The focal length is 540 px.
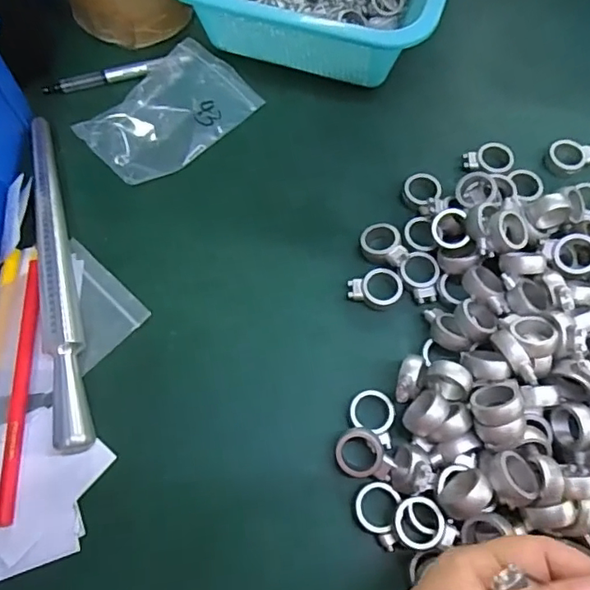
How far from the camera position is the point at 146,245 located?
1.171 ft

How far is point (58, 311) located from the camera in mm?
321

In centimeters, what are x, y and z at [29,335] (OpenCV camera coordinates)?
(-16.4, 2.5, 33.2)

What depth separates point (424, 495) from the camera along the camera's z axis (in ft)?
0.952

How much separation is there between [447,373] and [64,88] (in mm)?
343

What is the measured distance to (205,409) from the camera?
1.060ft

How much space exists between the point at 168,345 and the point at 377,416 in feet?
0.443

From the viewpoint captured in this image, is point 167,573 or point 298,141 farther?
point 298,141

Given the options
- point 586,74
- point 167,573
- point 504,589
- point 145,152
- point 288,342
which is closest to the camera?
point 504,589

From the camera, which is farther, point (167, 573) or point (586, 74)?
point (586, 74)

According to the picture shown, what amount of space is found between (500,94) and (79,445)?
15.10 inches

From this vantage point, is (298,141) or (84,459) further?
(298,141)

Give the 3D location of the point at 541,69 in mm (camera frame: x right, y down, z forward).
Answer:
(194, -178, 423)

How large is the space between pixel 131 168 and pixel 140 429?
17.9 centimetres

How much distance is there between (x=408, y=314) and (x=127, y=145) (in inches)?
8.94

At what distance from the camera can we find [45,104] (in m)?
0.401

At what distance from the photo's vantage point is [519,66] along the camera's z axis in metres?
0.424

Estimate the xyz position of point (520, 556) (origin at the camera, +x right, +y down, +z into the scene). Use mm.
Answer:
(94, 110, 225)

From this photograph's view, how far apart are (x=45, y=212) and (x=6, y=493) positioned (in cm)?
17.3

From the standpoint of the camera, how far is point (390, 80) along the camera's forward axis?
412mm

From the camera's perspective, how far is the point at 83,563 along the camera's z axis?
0.955ft

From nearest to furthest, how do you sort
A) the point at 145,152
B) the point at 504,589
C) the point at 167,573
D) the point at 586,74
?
the point at 504,589, the point at 167,573, the point at 145,152, the point at 586,74

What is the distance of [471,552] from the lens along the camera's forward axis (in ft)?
0.760
